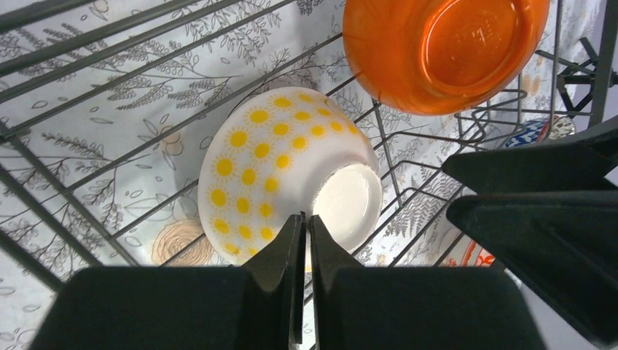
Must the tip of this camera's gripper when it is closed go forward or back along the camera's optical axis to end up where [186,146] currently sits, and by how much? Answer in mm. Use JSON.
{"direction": "forward", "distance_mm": 36}

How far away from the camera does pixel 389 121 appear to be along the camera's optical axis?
28.9cm

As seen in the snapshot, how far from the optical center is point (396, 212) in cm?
32.6

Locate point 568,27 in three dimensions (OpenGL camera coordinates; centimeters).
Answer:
(41.3, 24.2, -49.6)

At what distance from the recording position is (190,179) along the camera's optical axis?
191mm

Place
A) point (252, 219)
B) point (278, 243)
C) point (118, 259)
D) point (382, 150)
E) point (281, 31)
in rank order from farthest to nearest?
point (382, 150), point (281, 31), point (118, 259), point (252, 219), point (278, 243)

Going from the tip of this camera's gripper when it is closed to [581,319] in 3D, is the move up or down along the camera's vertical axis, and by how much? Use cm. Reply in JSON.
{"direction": "down", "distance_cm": 3.9}

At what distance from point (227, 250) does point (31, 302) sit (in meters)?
0.101

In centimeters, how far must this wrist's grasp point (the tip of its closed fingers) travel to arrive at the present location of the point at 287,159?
2.9

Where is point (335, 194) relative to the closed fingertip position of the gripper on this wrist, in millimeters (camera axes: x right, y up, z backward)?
(15, 11, -6)

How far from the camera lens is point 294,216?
0.138 m

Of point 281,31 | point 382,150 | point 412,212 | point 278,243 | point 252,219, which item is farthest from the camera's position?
point 412,212

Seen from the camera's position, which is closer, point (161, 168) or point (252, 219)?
point (252, 219)

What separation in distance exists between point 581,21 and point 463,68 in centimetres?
55.5

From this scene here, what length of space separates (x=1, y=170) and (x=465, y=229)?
0.697 feet

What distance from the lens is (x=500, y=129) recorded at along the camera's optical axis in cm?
43.5

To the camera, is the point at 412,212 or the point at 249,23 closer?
the point at 249,23

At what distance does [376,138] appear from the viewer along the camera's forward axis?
0.284 meters

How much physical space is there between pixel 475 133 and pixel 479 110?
38 millimetres

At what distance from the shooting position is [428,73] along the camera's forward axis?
0.160 metres

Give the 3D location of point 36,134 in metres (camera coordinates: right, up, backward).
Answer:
(-0.126, 0.020, -0.143)

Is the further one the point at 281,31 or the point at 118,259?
the point at 281,31

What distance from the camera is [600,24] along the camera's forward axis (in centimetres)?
57.6

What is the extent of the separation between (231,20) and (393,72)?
9.8 centimetres

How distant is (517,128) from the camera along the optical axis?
1.355 ft

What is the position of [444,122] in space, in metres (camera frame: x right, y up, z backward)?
(0.149, 0.062, -0.347)

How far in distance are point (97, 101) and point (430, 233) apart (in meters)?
0.364
